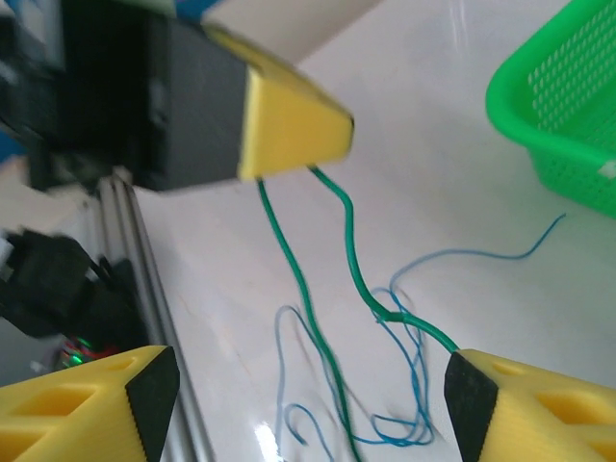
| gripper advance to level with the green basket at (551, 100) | 26.3 cm. |
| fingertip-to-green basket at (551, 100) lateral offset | Right: 20.1 cm. |
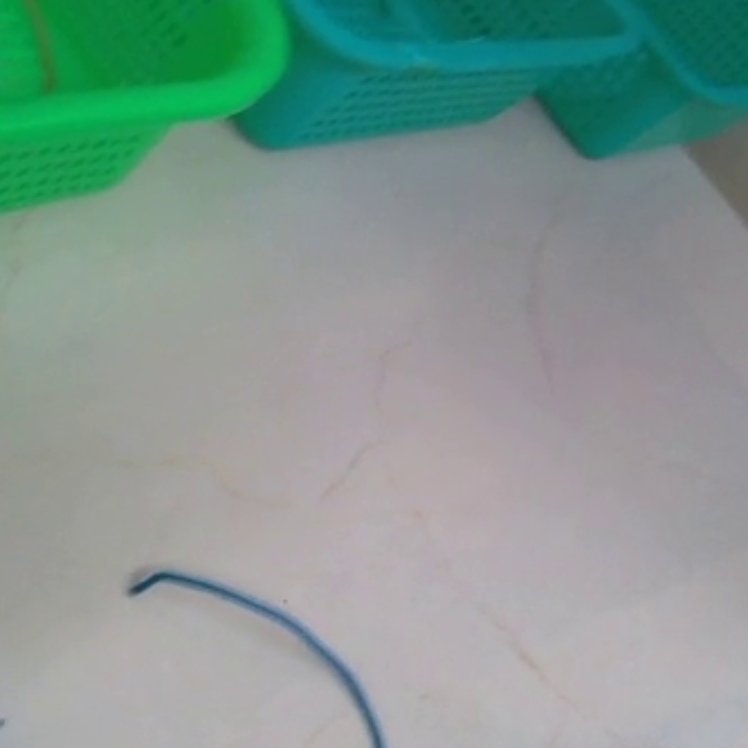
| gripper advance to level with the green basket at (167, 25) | 31.8 cm. |
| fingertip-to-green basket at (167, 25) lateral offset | Left: 10.6 cm. |
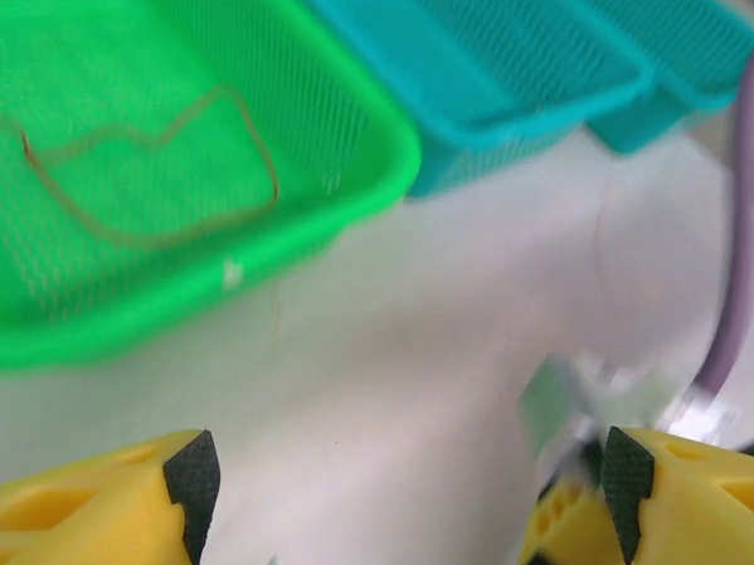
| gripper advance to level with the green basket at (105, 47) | 35.4 cm. |
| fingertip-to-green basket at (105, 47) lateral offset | Left: 24.0 cm. |
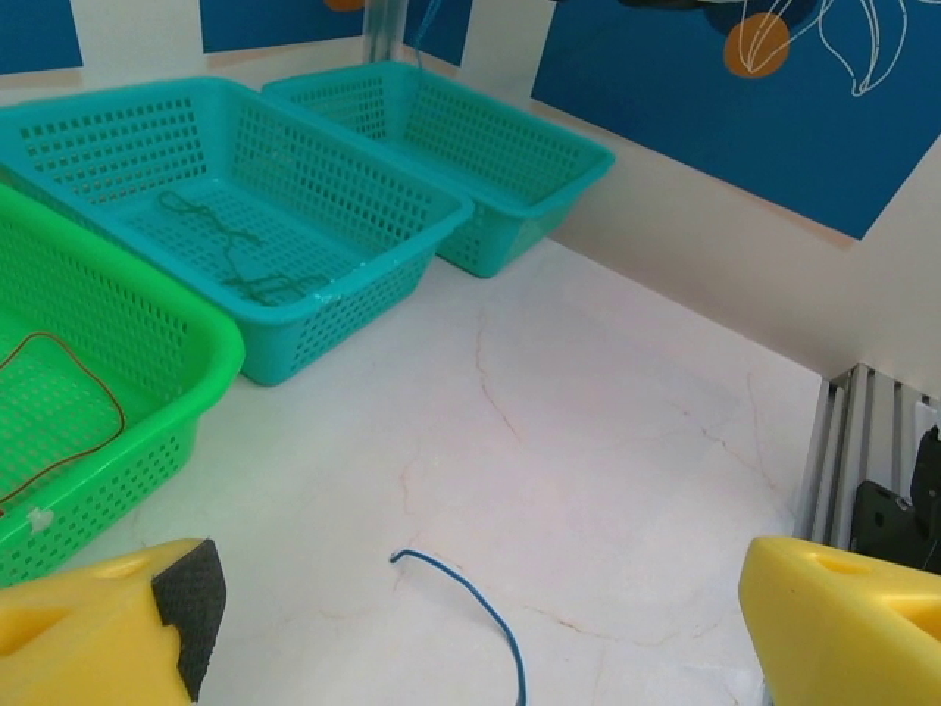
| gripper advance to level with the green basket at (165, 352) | 27.0 cm. |
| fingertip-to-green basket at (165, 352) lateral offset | Left: 20.5 cm. |
